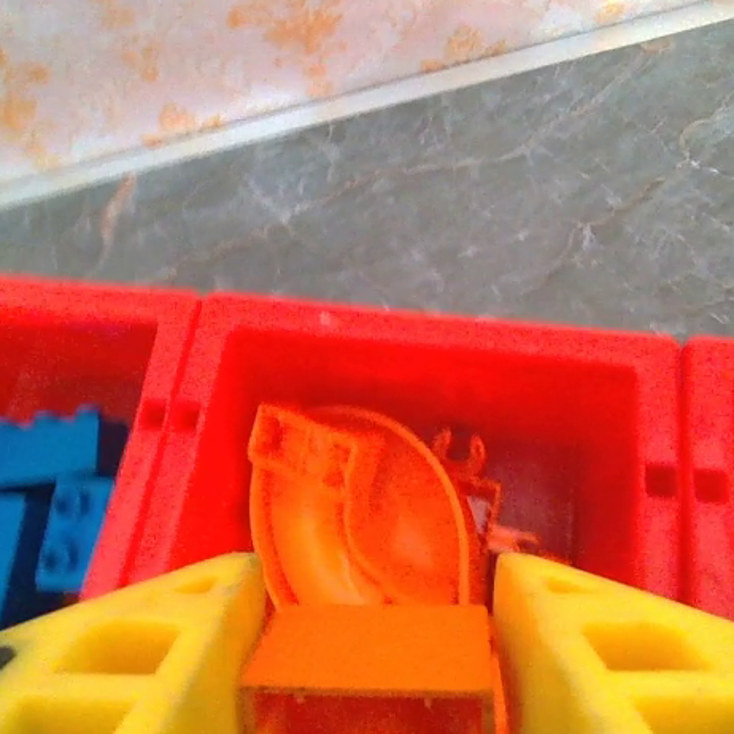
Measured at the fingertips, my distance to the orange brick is 0.014 m.
